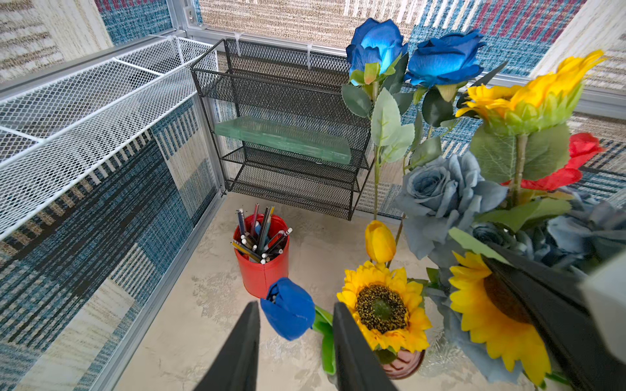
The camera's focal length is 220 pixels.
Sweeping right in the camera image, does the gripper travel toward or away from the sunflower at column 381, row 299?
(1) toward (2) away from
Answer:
1
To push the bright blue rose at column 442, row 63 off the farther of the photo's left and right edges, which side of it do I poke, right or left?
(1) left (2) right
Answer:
2
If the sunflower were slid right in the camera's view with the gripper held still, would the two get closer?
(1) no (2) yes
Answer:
1
